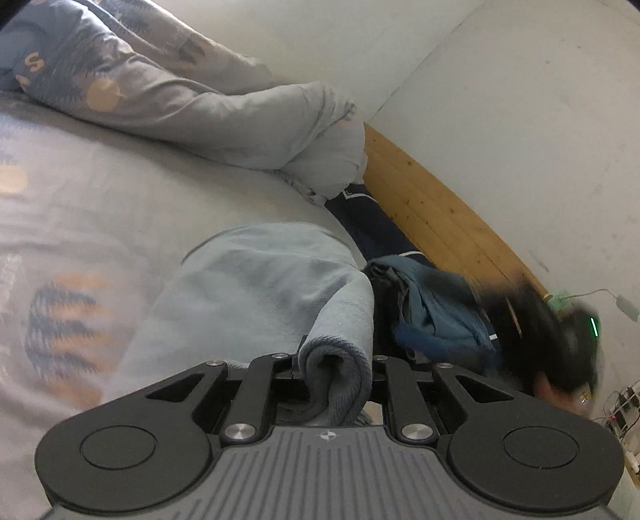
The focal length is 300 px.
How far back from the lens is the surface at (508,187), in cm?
~101.6cm
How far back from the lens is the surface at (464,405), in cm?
~6.9cm
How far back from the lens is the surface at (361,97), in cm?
~141.8cm
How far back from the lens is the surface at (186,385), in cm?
~8.1cm
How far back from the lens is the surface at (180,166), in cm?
~55.7cm
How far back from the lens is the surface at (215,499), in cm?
~4.1cm
